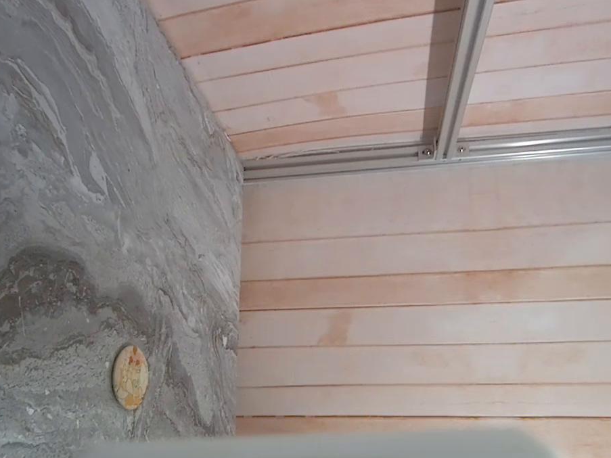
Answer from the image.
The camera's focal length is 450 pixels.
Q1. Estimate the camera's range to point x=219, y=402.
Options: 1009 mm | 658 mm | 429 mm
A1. 658 mm

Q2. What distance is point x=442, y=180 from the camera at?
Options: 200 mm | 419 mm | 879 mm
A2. 879 mm

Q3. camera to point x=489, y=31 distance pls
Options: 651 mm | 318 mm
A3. 651 mm

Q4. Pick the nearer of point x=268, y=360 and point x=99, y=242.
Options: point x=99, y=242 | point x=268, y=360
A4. point x=99, y=242

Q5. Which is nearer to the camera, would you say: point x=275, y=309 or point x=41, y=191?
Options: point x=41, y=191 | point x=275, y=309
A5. point x=41, y=191

